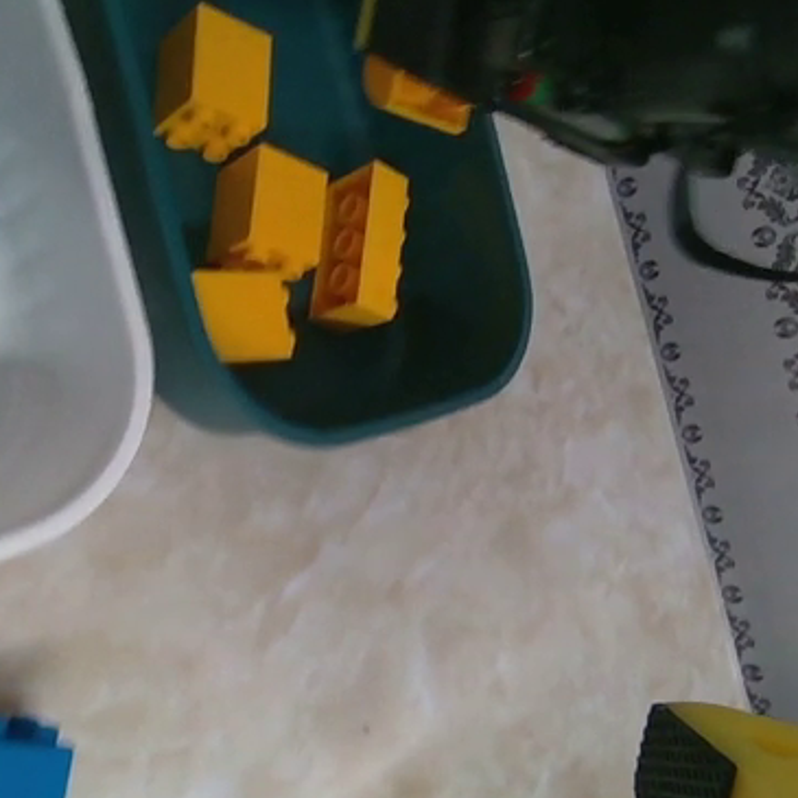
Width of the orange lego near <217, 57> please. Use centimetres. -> 4 cm
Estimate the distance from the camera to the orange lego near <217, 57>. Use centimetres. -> 31 cm
